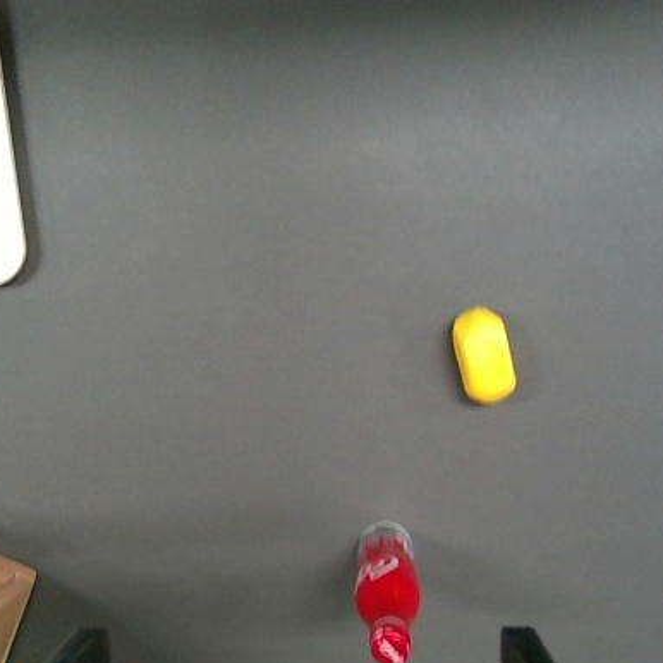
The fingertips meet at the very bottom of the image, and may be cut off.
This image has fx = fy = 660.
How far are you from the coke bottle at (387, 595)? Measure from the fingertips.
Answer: About 0.355 metres from the coke bottle at (387, 595).
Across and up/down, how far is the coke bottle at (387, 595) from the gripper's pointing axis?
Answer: Move 0.043 metres right and 0.127 metres down.
